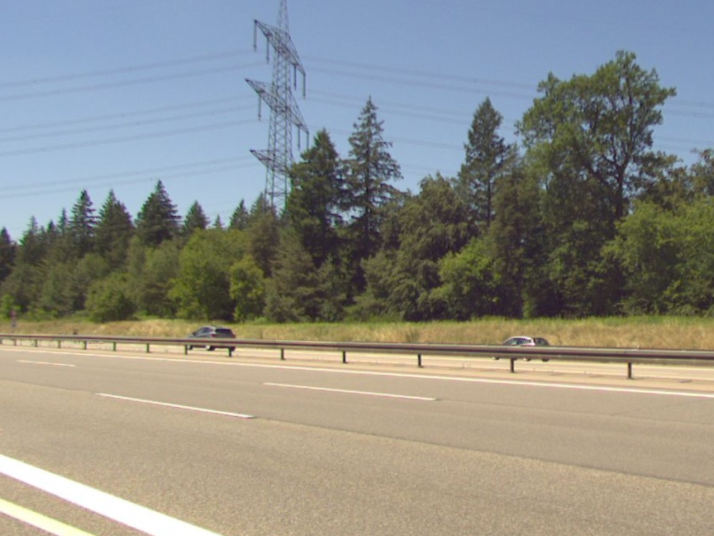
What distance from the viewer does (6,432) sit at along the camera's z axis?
11.9 m

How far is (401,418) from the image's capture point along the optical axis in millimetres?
12226

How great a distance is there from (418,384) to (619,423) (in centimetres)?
823

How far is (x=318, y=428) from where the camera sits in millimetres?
11266

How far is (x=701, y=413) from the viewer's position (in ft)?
38.8

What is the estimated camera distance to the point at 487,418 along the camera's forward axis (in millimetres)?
11986

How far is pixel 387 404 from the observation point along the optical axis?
14337 millimetres

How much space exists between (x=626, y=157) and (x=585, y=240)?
8.57 meters

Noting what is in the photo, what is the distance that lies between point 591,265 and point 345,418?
65.4 metres

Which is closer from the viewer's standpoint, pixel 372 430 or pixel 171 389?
pixel 372 430

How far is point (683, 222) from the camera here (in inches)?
2706

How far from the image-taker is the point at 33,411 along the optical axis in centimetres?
1470

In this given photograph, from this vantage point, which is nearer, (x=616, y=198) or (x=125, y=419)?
(x=125, y=419)

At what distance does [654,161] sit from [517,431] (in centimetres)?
7237

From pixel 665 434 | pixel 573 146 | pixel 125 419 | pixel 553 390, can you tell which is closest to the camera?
pixel 665 434

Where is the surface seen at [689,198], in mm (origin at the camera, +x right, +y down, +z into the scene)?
(30502, -6254, 72410)

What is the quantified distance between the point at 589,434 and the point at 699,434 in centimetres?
136

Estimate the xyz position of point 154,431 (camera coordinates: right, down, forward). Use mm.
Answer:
(-2605, 2112, 11384)

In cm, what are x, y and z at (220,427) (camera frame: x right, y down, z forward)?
(-184, 215, 1178)

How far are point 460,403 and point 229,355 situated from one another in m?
22.6

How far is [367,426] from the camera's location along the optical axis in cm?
1148

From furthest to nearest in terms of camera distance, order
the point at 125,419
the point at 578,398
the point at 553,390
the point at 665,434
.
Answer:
the point at 553,390 > the point at 578,398 > the point at 125,419 > the point at 665,434

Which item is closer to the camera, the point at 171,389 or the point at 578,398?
the point at 578,398
